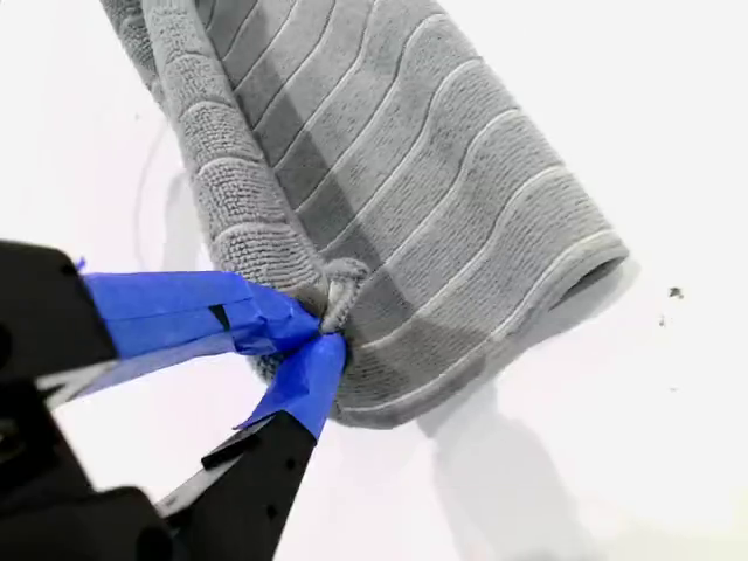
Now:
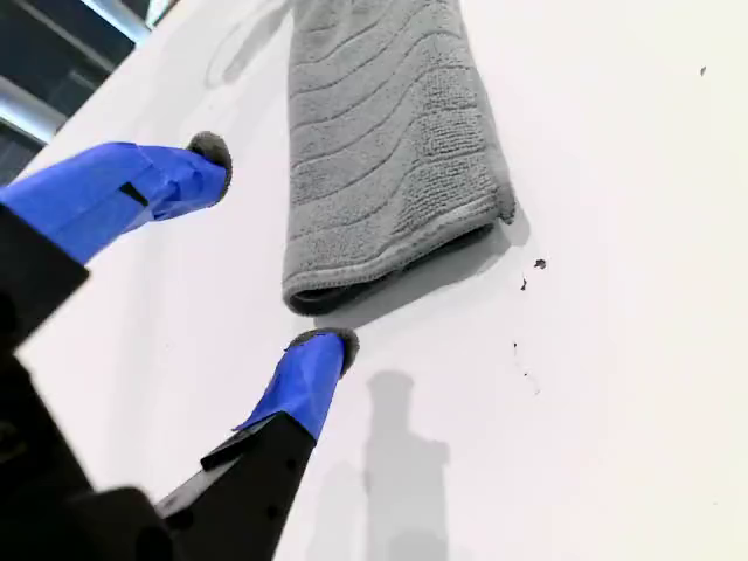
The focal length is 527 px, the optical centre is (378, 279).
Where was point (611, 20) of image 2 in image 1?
[724, 51]
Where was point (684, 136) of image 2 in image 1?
out of view
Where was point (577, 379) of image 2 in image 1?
out of view
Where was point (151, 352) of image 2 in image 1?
hidden
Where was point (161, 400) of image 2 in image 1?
[306, 506]
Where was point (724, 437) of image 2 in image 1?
out of view
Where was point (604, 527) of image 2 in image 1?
out of view
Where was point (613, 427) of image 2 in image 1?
out of view
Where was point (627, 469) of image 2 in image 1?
out of view
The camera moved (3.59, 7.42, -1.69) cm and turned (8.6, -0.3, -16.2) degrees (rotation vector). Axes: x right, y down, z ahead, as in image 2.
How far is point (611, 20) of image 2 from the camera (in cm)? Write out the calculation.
In image 1: (724, 51)
Lens distortion: small
With the camera's turn undone = (724, 51) rotated by (-8.6, 0.3, 16.2) degrees = (752, 238)
Parallax in y = 238 - 20 = 218 px
Pixels from centre = 238 - 279 = -41 px
Depth = (focal length * move down - pixels from centre * move ahead) / parallax = (527 * 7.42 - (-41) * (-1.69)) / 218 = (3910.34 - 69.29) / 218 = 3841.05 / 218 = 17.6 cm
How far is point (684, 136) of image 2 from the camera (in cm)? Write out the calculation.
In image 1: out of view, so can't triangulate
Estimated depth ≈ 15.0 cm
